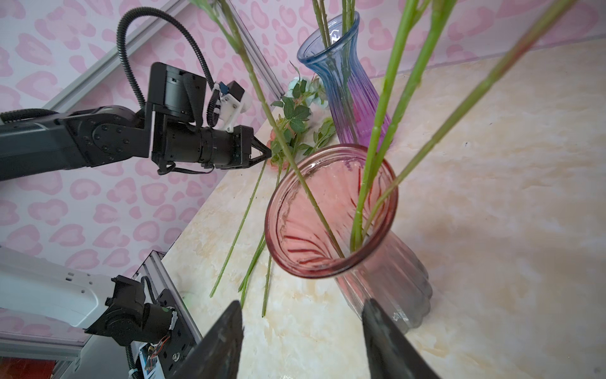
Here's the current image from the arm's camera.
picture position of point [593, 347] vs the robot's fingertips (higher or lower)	Lower.
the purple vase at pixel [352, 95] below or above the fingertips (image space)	Above.
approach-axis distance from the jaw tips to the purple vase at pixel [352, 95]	31.7 cm.
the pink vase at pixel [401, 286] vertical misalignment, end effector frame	Down 7.6 cm.
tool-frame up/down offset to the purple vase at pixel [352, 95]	Up 6.1 cm.
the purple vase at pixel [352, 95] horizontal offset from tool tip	Right 8.9 cm.
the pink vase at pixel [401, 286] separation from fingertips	14.3 cm.
